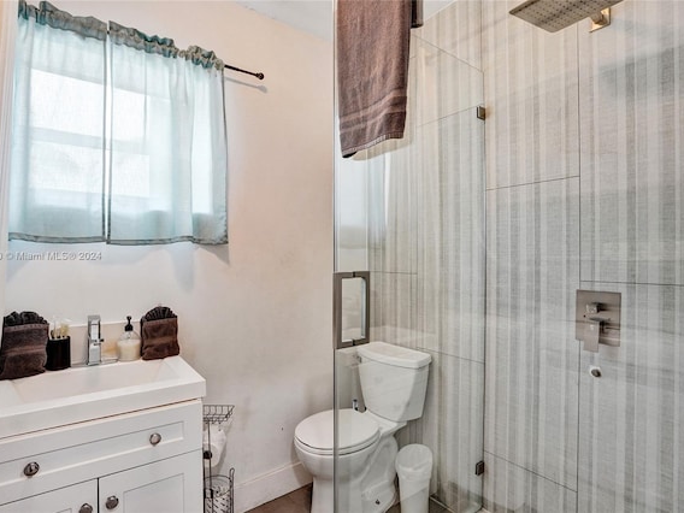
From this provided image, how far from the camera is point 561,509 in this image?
52.7 inches

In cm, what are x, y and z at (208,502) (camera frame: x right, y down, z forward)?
(-57, 104, 160)

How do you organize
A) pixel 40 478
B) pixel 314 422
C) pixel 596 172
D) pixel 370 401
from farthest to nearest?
pixel 314 422 > pixel 370 401 > pixel 596 172 > pixel 40 478

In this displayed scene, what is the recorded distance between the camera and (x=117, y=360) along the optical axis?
1494 millimetres

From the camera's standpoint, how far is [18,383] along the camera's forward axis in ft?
4.09

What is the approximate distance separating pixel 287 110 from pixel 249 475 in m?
1.88

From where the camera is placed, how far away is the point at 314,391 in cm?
216

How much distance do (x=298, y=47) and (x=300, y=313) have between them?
1460mm

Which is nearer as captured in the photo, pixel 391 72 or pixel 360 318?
pixel 391 72

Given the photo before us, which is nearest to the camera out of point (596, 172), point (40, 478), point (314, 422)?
point (40, 478)

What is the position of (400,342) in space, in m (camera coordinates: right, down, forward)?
(0.23, 0.34, 1.51)

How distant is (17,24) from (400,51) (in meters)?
1.29

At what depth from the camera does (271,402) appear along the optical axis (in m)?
1.98

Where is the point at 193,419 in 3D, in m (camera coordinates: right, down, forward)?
(-0.50, 0.54, 1.26)

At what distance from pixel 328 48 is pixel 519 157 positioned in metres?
1.35

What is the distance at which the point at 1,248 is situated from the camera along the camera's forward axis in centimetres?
116

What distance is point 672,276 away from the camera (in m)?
1.07

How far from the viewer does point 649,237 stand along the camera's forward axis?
1123mm

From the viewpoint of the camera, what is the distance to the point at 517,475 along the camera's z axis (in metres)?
1.46

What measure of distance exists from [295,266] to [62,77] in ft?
4.17

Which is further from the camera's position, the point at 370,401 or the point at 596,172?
the point at 370,401

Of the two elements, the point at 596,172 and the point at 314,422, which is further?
the point at 314,422

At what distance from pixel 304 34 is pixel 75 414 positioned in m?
2.05
